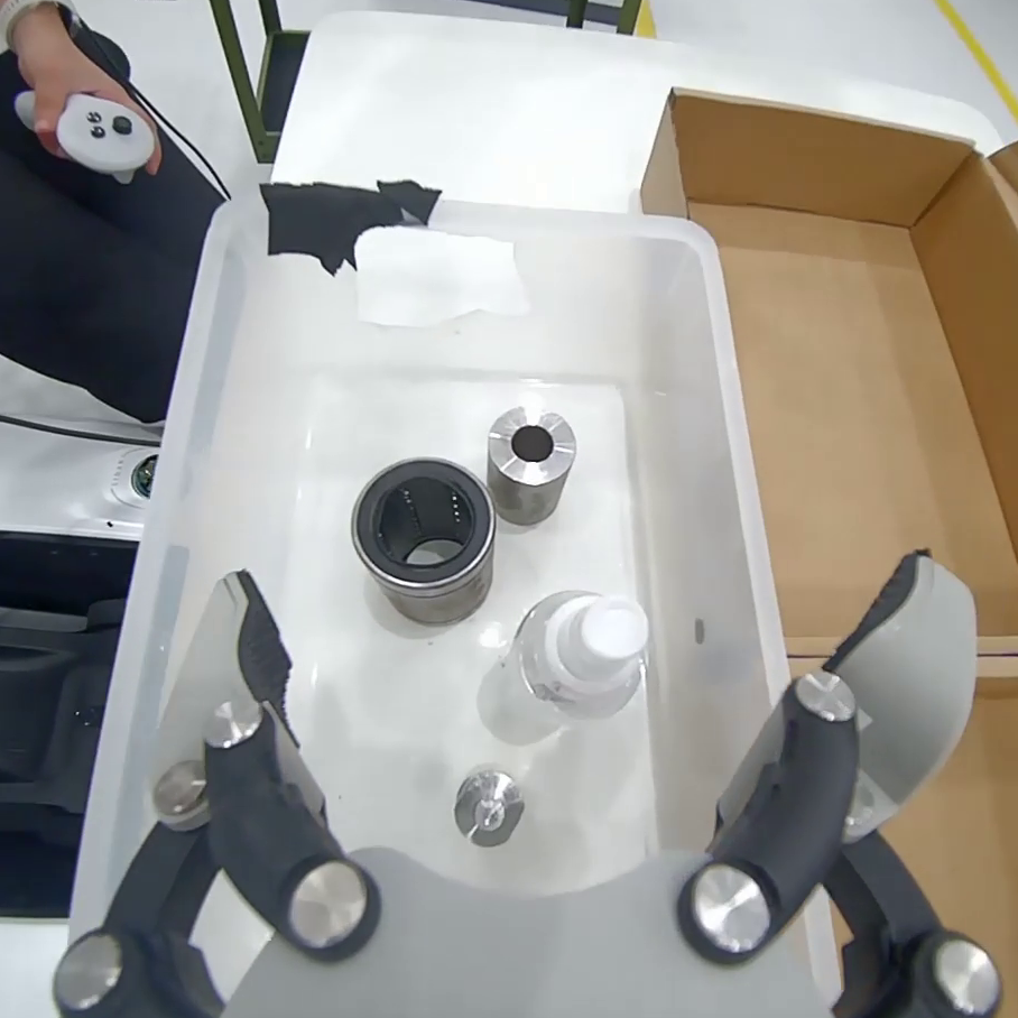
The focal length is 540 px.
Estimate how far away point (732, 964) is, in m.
0.053
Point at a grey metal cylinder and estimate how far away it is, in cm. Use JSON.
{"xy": [531, 469], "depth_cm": 22.4}
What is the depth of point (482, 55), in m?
0.387
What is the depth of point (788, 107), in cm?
29.9
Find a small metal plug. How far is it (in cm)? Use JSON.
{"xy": [491, 806], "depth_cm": 18.3}
